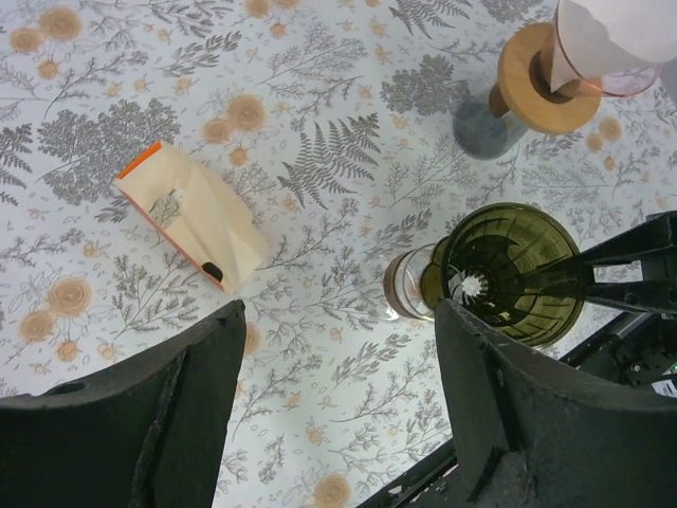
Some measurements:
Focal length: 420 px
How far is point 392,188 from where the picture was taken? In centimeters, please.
53 centimeters
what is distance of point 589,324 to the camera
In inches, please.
22 inches
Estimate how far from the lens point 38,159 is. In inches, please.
17 inches
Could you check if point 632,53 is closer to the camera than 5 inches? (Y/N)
N
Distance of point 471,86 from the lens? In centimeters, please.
57 centimeters
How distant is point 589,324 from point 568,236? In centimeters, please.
35 centimeters
